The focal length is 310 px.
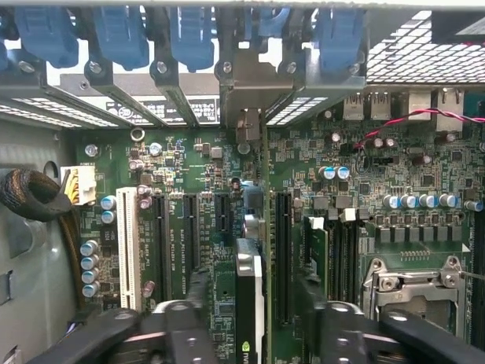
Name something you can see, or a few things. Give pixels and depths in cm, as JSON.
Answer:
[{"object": "gpu", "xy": [251, 295], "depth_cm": 14.1}, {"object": "green motherboard", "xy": [184, 172], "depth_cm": 20.6}, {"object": "processor socket", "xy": [411, 282], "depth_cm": 21.7}]

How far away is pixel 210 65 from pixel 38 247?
0.148 meters

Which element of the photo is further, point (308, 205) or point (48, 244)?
point (308, 205)

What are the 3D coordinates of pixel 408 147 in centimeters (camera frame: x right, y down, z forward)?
(11.5, -2.4, 21.4)

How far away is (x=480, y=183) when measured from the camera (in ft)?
0.722

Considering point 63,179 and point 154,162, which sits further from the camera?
point 154,162

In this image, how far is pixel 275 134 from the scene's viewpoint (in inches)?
8.22

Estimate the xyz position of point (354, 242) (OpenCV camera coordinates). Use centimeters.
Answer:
(7.7, 4.2, 21.3)

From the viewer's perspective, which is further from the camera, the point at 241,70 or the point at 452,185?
the point at 452,185

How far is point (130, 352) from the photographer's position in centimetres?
8.3

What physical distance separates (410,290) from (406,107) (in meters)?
0.125

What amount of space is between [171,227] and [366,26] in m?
0.162

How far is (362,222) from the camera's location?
0.202m

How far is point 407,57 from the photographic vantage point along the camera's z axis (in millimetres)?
133

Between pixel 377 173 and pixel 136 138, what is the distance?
6.48 inches

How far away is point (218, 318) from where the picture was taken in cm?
21.2

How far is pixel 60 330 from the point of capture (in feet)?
0.614

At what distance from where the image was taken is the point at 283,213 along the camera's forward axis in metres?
0.205
